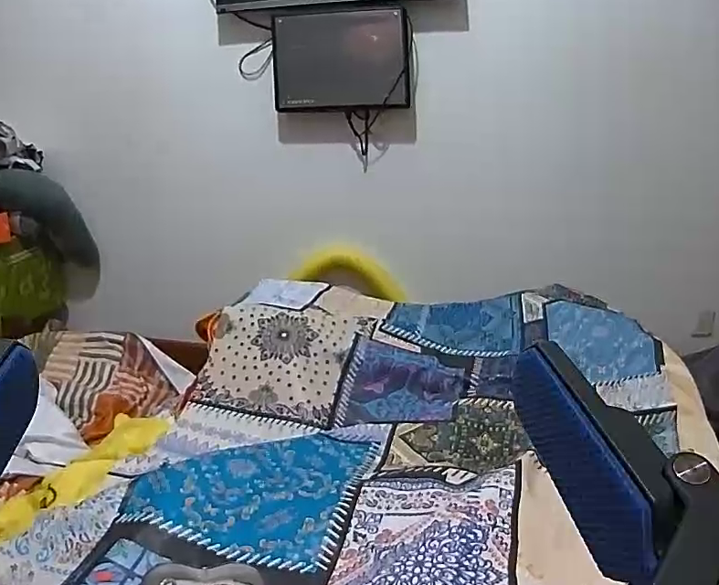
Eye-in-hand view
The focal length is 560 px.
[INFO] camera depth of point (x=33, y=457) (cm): 80.3
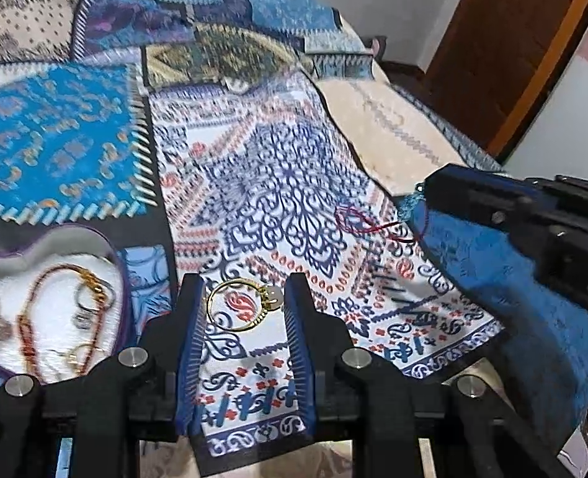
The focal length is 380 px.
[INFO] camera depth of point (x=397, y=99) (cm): 45.3
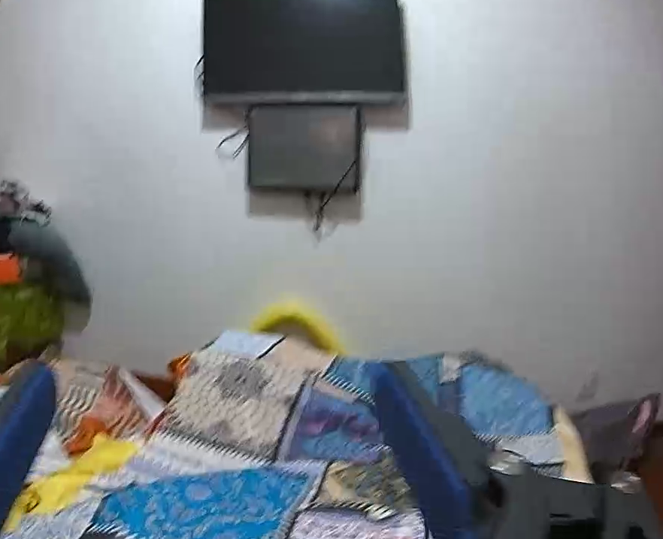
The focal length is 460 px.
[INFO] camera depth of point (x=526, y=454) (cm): 73.2
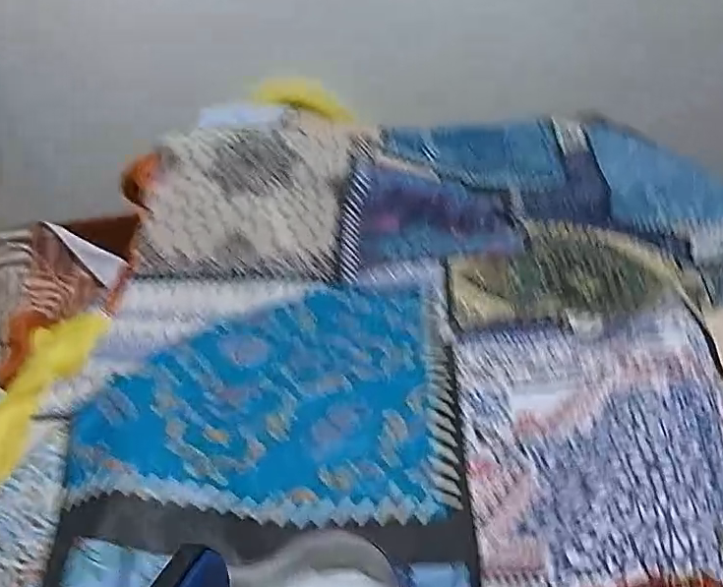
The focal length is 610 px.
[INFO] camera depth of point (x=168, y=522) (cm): 26.6
